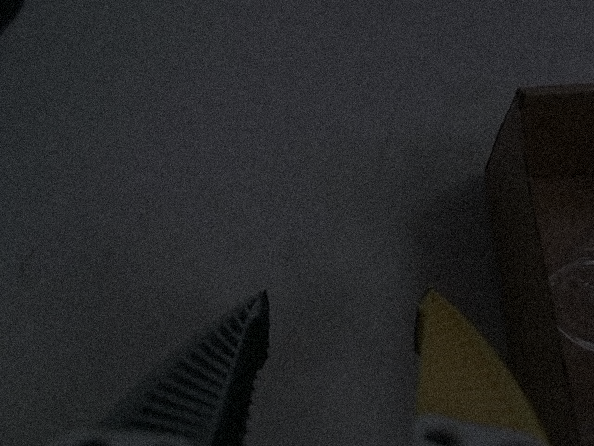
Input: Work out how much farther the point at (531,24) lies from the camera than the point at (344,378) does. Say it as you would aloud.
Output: Seven centimetres.
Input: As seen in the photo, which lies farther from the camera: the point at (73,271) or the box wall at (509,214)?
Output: The point at (73,271).
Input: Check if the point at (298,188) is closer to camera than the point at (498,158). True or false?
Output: False.
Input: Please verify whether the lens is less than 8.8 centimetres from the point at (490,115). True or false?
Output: False.
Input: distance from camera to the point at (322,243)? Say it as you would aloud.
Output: Twenty centimetres.
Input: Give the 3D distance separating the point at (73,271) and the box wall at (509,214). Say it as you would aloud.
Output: Twenty centimetres.
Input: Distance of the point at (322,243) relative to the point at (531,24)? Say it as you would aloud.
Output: Eighteen centimetres.
